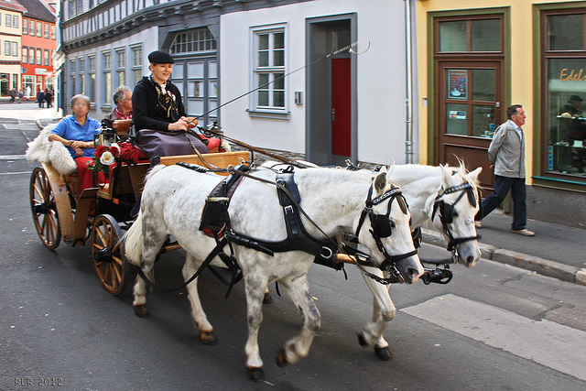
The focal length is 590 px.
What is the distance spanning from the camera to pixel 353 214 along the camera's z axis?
3883 millimetres

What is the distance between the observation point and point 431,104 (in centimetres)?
1064

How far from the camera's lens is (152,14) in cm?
1936

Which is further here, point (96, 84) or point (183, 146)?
point (96, 84)

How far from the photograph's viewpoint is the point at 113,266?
584cm

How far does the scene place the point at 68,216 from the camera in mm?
6766

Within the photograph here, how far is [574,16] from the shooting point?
8.63 meters

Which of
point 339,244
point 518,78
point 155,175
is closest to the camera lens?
point 339,244

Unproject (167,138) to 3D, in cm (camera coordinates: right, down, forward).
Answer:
(-129, -58, 598)

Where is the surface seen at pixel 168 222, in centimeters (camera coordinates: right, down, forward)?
(-106, 23, 502)

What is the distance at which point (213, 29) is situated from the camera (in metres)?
16.3

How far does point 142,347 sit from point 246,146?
2055mm

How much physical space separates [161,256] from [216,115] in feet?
33.2

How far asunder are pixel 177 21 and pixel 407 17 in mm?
9696

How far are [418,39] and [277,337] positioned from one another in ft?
24.5

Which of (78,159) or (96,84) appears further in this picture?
(96,84)

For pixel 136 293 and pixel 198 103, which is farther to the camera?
pixel 198 103

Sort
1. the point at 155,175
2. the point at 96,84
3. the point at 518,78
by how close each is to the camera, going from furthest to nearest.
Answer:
the point at 96,84 > the point at 518,78 > the point at 155,175

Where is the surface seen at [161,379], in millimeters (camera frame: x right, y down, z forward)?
(-943, 1321, 4199)

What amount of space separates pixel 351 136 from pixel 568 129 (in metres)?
4.59

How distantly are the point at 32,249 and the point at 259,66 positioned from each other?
29.0ft

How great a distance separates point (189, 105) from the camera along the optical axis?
18.5 m

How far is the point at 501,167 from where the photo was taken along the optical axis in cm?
846
